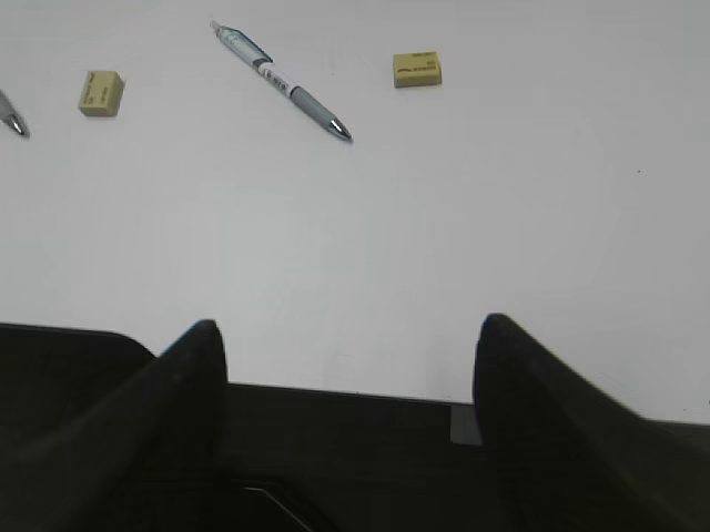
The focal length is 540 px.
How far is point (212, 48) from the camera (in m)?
0.411
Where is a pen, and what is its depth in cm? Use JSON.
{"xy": [233, 38], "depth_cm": 40.4}
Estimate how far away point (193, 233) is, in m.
0.354
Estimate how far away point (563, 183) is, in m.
0.358
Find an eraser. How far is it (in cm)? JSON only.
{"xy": [102, 93], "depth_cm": 38.5}
